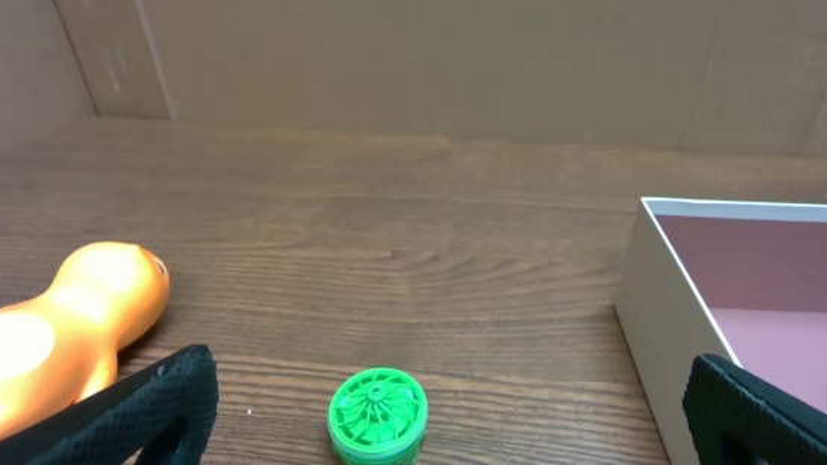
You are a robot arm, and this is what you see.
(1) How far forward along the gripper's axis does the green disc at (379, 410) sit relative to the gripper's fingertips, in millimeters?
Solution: Around 101 millimeters to go.
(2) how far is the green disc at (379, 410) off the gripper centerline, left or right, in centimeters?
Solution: Just about 3.8 centimeters to the left.
